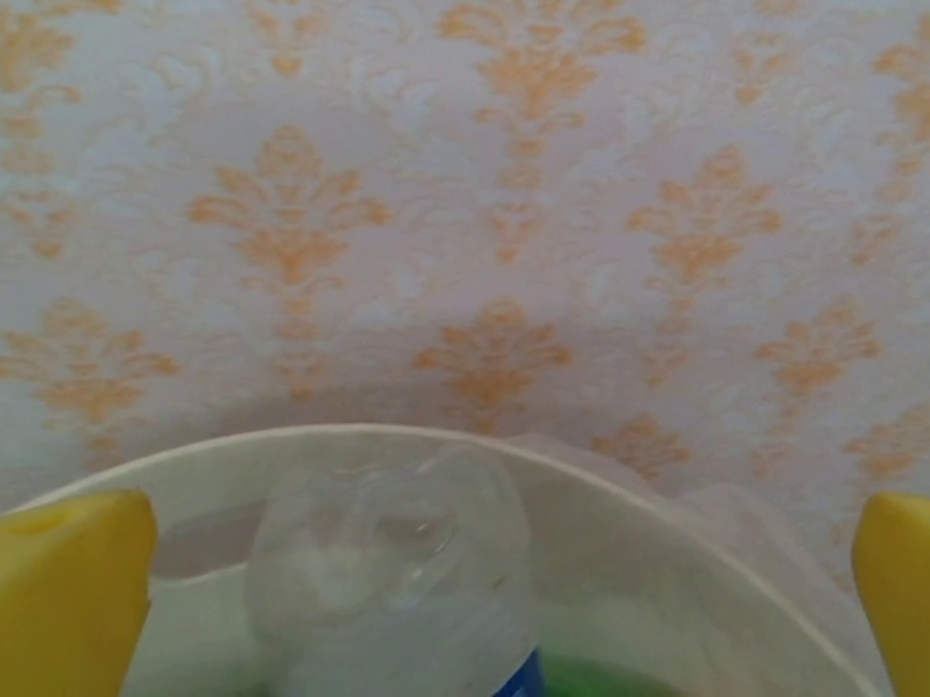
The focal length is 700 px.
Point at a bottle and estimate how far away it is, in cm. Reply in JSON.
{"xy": [390, 571], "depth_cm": 22.2}
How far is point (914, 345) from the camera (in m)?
0.31
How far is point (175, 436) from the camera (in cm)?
25.9
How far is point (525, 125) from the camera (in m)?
0.22
